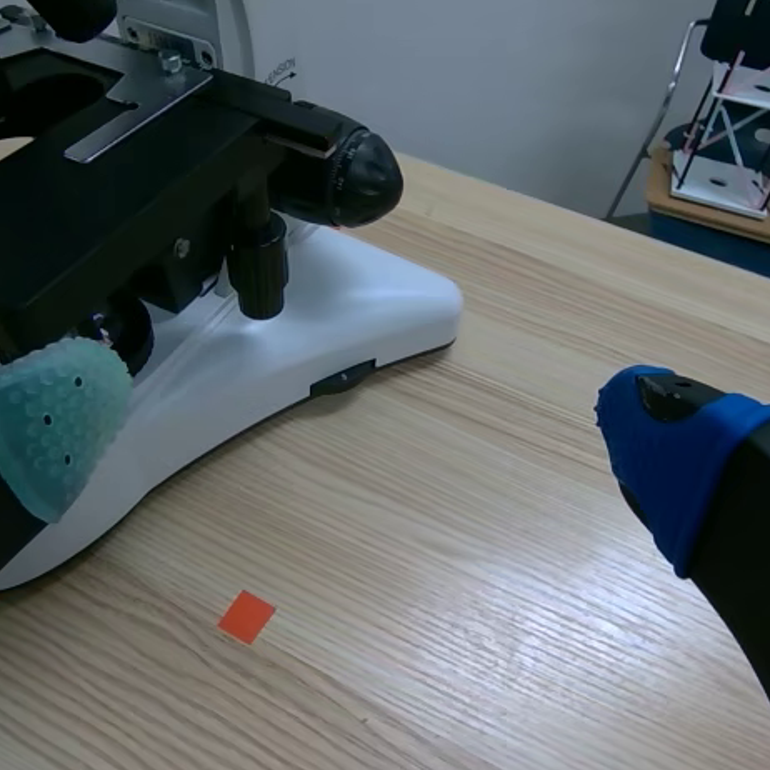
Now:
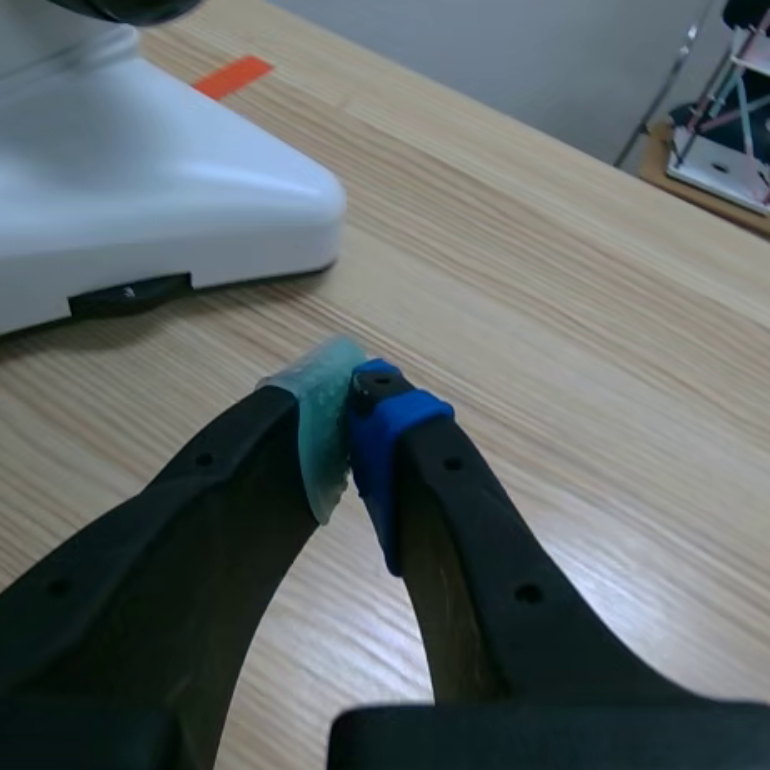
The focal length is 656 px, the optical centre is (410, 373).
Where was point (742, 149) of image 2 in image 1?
[735, 164]
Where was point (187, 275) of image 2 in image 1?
[373, 360]
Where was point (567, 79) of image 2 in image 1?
[570, 117]
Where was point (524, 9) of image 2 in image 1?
[525, 64]
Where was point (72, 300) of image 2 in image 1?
[312, 386]
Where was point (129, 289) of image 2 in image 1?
[343, 374]
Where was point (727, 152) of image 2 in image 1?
[722, 167]
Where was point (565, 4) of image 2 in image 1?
[561, 55]
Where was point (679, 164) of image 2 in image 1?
[680, 184]
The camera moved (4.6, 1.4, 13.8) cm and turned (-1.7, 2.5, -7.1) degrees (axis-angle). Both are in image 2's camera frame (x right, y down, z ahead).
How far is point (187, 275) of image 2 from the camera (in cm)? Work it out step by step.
Match in image 1: (373, 360)
Lens distortion: small
Without the rotation = (373, 360) rotated by (1.7, -2.5, 7.1) degrees = (347, 334)
Shift in x = 347 - 187 = 160 px
Pixels from centre = 347 - 410 = -63 px
Depth = (focal length × move right - pixels from centre × move ahead) / shift = (656 × 4.6 - (-63) × 13.8) / 160 = (3017.6 - (-869.4)) / 160 = 3887 / 160 = 24.3 cm
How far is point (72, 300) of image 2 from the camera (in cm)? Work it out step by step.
Match in image 1: (312, 386)
Lens distortion: small
Without the rotation = (312, 386) rotated by (1.7, -2.5, 7.1) degrees = (283, 353)
Shift in x = 283 - 72 = 211 px
Pixels from centre = 283 - 410 = -127 px
Depth = (focal length × move right - pixels from centre × move ahead) / shift = (656 × 4.6 - (-127) × 13.8) / 211 = (3017.6 - (-1752.6)) / 211 = 4770.2 / 211 = 22.6 cm
